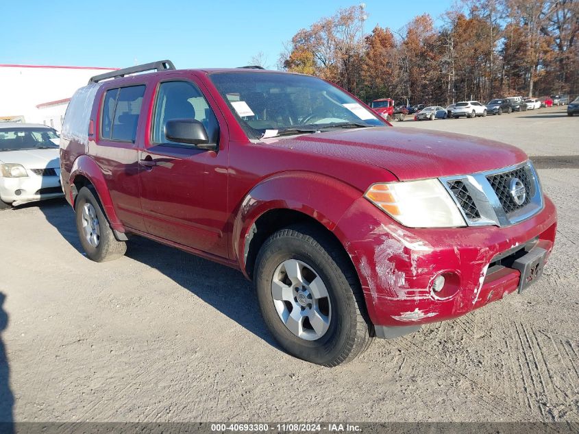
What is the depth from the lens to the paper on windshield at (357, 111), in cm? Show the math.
Edge pixels: (342, 104), (375, 117)
Real size parallel to the image plane: about 32.5 cm
Size in the image = sqrt((375 - 342)^2 + (117 - 104)^2) = 35 px
Focal length: about 450 px
Depth = focal length * real size / size in the image = 450 * 32.5 / 35 = 417.9 cm
